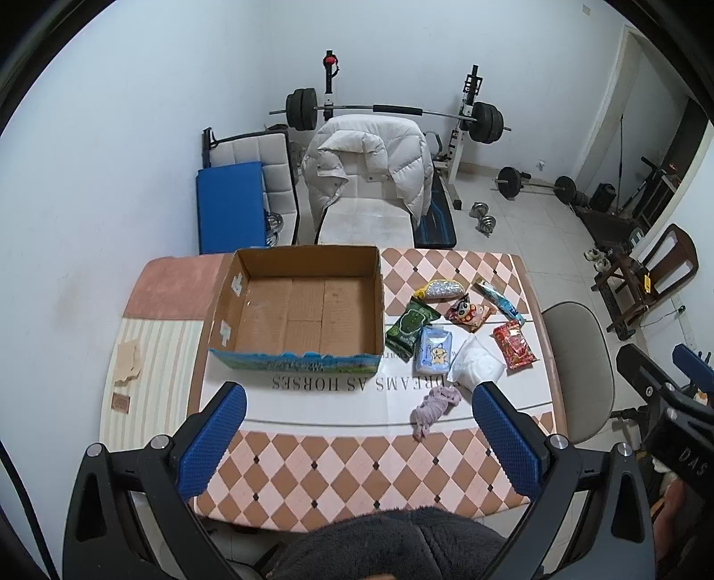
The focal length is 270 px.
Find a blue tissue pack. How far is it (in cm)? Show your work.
Position in the image: (434, 350)
Edges: (431, 376), (434, 325)
Size in pixels = √((434 - 431)² + (376 - 325)²) = 51 px
True size ≈ 10.9 cm
Distance from the camera = focal length · true size / size in pixels = 270 · 10.9 / 51 = 57.7 cm
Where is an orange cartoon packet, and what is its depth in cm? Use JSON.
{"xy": [468, 311], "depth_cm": 59.0}
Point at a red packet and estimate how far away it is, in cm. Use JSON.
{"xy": [513, 345], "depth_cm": 55.8}
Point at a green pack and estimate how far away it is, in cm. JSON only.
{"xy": [411, 323], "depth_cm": 58.1}
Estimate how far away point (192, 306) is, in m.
0.630
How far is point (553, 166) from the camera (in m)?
2.001
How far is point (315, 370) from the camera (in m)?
0.539
